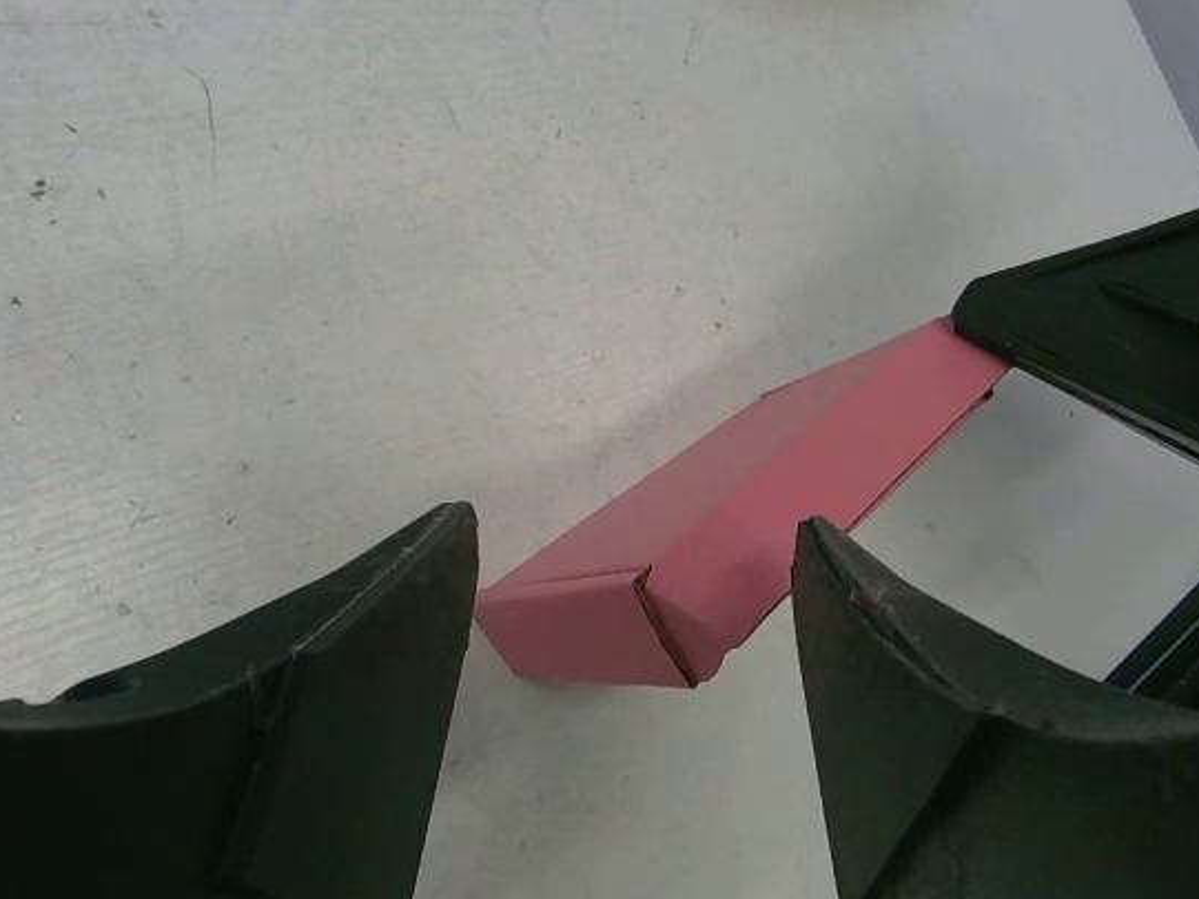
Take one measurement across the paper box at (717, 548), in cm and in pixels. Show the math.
Physical size ≈ 13.7 cm
Opposite edges: (535, 676), (993, 356)
Apparent size = √((993 - 535)² + (676 - 356)²) = 559 px
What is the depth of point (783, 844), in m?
0.259
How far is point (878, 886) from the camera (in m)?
0.088
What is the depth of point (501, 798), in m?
0.219
